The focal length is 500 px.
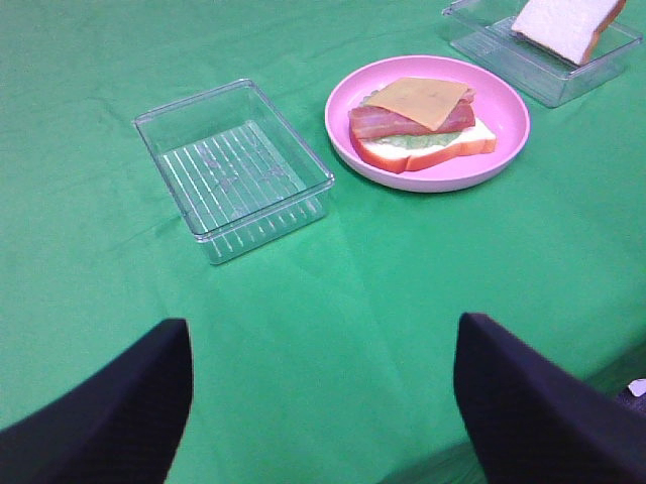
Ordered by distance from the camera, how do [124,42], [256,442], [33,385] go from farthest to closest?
[124,42]
[33,385]
[256,442]

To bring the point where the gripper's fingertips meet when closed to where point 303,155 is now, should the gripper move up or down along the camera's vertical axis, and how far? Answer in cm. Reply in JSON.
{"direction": "up", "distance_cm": 9.4}

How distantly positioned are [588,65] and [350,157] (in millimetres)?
287

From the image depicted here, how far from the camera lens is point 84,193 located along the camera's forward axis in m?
0.511

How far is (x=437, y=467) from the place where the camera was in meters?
0.346

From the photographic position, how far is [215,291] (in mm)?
425

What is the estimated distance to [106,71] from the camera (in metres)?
0.659

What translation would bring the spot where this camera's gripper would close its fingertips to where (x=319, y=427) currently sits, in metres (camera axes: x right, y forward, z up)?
(-0.001, 0.228, -0.113)

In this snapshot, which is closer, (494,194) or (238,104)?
(494,194)

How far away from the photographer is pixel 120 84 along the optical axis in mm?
638

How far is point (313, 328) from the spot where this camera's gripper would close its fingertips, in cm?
28.3

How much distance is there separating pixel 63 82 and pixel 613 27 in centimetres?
68.2

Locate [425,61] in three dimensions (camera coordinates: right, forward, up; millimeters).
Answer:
(123, 589, 187)

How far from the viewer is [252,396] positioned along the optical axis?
36.5 centimetres

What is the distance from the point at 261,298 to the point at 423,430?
0.161 metres

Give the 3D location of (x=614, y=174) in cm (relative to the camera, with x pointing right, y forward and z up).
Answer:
(28.9, 49.6, 4.4)

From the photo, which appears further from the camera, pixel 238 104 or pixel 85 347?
pixel 238 104

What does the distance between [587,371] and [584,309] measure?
5.1 cm

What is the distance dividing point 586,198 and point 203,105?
1.305ft

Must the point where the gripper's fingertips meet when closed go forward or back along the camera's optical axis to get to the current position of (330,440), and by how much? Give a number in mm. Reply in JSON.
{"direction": "forward", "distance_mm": 222}

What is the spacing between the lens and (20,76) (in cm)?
66.0

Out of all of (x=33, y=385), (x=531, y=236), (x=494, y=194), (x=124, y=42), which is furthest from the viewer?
(x=124, y=42)

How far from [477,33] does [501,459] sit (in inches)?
24.11

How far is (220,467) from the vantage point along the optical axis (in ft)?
1.097

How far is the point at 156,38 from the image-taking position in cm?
70.9

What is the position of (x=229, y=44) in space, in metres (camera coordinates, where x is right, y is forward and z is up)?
(-0.126, 0.690, 0.241)

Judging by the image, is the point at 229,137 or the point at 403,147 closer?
the point at 403,147
